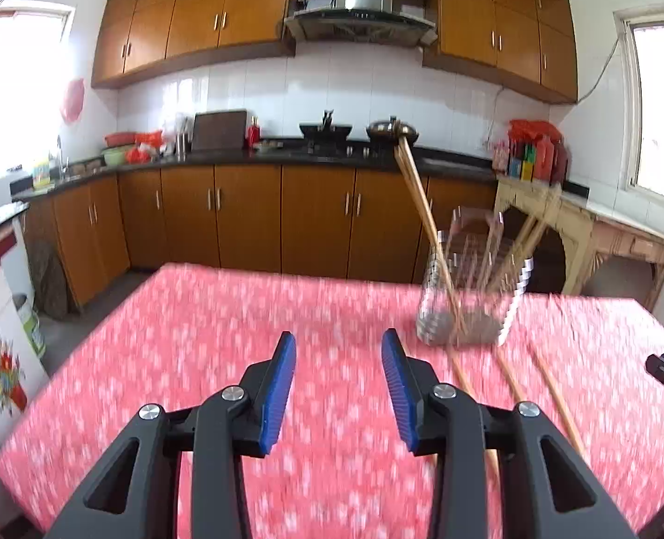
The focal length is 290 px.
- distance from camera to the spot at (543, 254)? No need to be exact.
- About 119 cm
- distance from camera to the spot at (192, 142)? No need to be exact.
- About 175 cm
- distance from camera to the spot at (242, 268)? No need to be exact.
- About 163 cm
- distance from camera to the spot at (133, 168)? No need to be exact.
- About 137 cm
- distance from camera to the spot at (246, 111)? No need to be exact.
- About 169 cm
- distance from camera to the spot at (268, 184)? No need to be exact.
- About 140 cm
